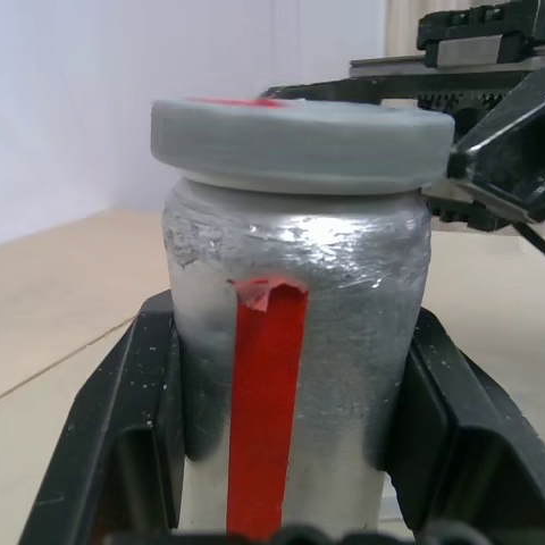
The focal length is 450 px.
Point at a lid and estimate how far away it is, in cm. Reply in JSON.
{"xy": [300, 139], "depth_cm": 5.4}
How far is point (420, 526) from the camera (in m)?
0.07
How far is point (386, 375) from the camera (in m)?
0.07
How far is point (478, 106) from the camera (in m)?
0.12
